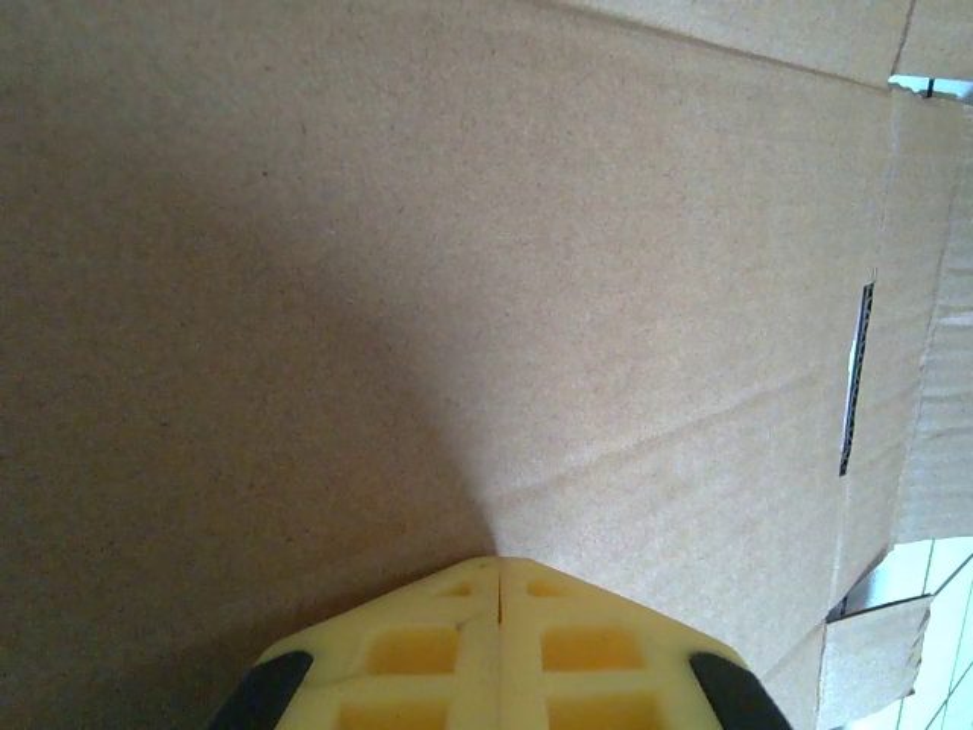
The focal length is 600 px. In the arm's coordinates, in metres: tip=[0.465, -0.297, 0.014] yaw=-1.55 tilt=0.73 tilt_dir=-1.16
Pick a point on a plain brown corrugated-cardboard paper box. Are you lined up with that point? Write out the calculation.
Plain brown corrugated-cardboard paper box: at (389, 292)
Going straight down, the gripper lands at: (478, 578)
Offset right in the picture ~ -0.015 m
Offset up in the picture ~ 0.046 m
Picture right, in the arm's axes = (cos(yaw), sin(yaw)) = (cos(-1.55), sin(-1.55)) = (0.021, -1.000)
Picture up, in the arm's axes = (-sin(yaw), cos(yaw)) = (1.000, 0.021)
Move = offset right * picture right + offset up * picture up = -0.015 * (0.021, -1.000) + 0.046 * (1.000, 0.021) = (0.046, 0.016) m
Target = tip + move = (0.465, -0.297) + (0.046, 0.016) = (0.511, -0.281) m
Length of the move = sqrt(0.046**2 + 0.016**2) = 0.049 m
Lined up (within 0.02 m)? 0.049 >= 0.02, so no
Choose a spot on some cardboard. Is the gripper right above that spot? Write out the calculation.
Cardboard: at (944, 29)
Going straight down, the gripper lands at: (478, 578)
Offset right in the picture ~ 0.172 m
Offset up in the picture ~ 0.114 m
Picture right, in the arm's axes = (cos(yaw), sin(yaw)) = (cos(-1.55), sin(-1.55)) = (0.021, -1.000)
Picture up, in the arm's axes = (-sin(yaw), cos(yaw)) = (1.000, 0.021)
Move = offset right * picture right + offset up * picture up = 0.172 * (0.021, -1.000) + 0.114 * (1.000, 0.021) = (0.118, -0.170) m
Target = tip + move = (0.465, -0.297) + (0.118, -0.170) = (0.583, -0.467) m
Length of the move = sqrt(0.118**2 + (-0.170)**2) = 0.207 m
Lined up (within 0.02 m)? 0.207 >= 0.02, so no
